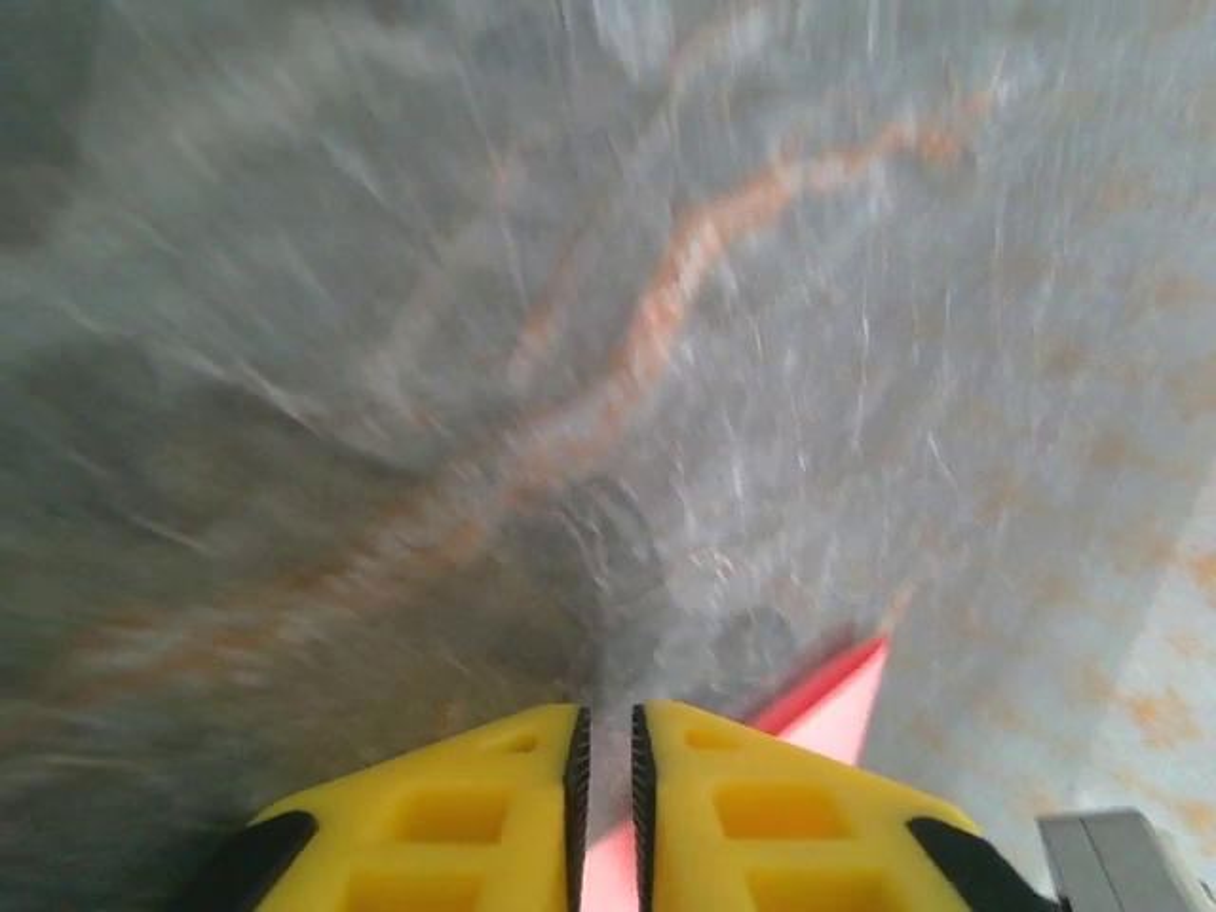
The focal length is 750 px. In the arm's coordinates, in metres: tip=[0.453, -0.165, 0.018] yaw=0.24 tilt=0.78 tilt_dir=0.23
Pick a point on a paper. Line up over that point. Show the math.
Paper: pixel (836, 702)
Spot straight below the gripper: (589, 719)
Error right in the picture ~ 0.064 m
Error up in the picture ~ -0.038 m (as if seen from straight overhead; perspective puts the point's pixel above the landing spot)
Picture right, in the arm's axes = (cos(yaw), sin(yaw)) = (cos(0.24), sin(0.24)) = (0.971, 0.238)
Picture up, in the arm's axes = (-sin(yaw), cos(yaw)) = (-0.238, 0.971)
Move = error right * picture right + error up * picture up = 0.064 * (0.971, 0.238) + (-0.038) * (-0.238, 0.971) = (0.071, -0.022) m
Target = tip + move = (0.453, -0.165) + (0.071, -0.022) = (0.524, -0.187) m
Distance to move = sqrt(0.071**2 + (-0.022)**2) = 0.074 m
Lined up before the move (within 0.02 m)? 0.074 >= 0.02, so no
